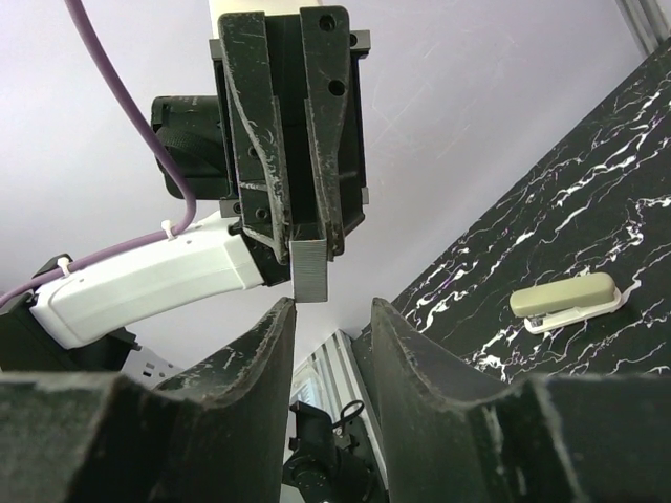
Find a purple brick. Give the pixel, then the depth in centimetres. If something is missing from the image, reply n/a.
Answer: n/a
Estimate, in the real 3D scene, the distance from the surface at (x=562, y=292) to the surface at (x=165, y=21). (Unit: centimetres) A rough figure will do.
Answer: 60 cm
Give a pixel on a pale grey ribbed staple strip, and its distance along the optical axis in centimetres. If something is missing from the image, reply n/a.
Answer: (x=310, y=275), 14 cm
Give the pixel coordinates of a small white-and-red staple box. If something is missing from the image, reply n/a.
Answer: n/a
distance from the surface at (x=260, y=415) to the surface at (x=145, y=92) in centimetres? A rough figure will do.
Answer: 62 cm
